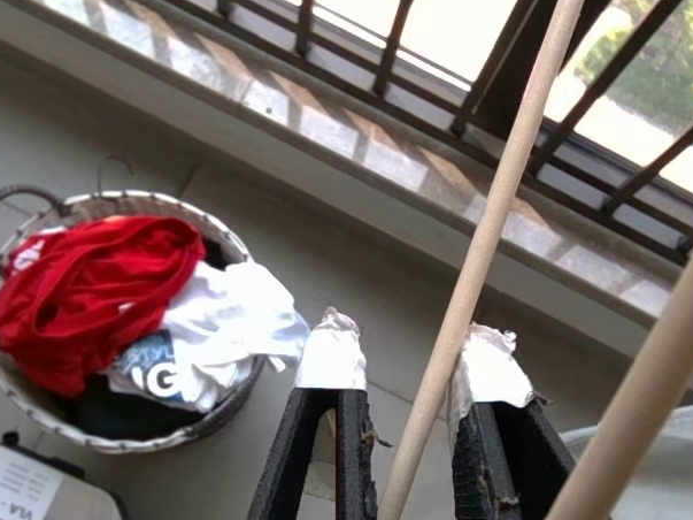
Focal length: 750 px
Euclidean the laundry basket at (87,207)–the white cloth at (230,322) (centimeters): 26.5
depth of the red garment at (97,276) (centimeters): 93.4
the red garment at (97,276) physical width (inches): 6.8
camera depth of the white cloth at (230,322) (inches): 38.9
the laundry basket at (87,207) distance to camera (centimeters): 103.5
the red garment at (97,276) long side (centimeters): 25.4
